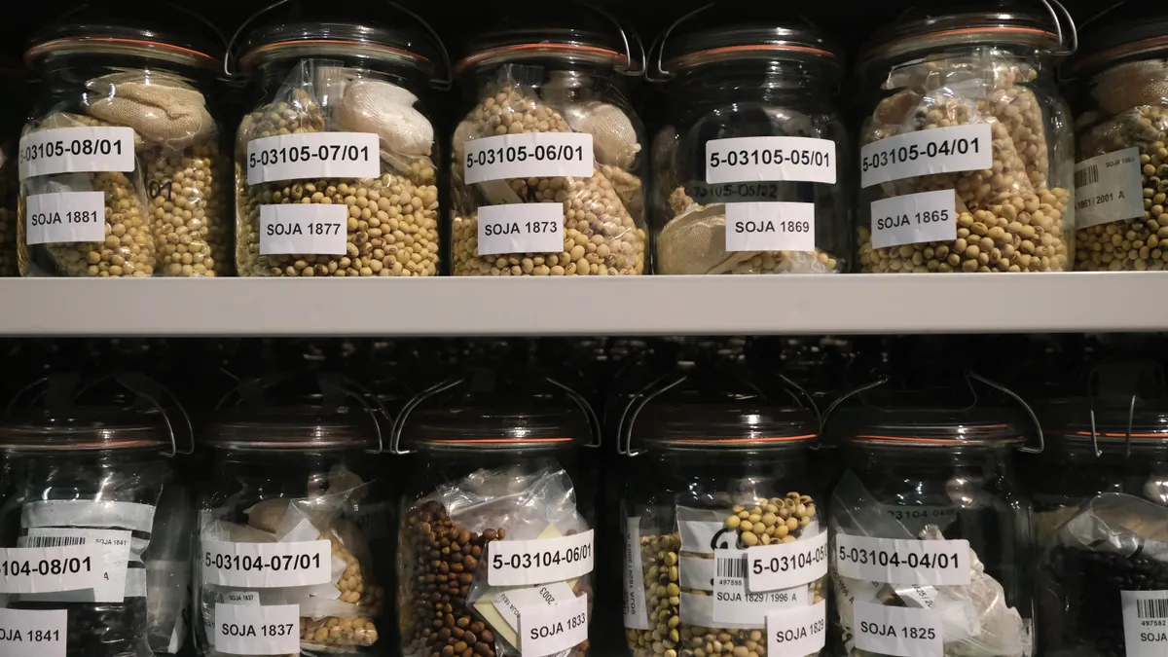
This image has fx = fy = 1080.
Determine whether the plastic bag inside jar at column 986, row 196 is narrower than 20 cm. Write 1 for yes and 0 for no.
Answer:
1
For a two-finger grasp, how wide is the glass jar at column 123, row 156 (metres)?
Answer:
0.107 m
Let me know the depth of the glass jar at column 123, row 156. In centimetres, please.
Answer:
56.2 cm
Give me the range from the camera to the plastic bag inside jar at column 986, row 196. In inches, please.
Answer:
21.7 in
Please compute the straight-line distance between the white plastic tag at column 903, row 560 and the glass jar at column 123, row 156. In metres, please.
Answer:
0.457 m
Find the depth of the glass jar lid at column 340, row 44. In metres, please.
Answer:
0.581 m
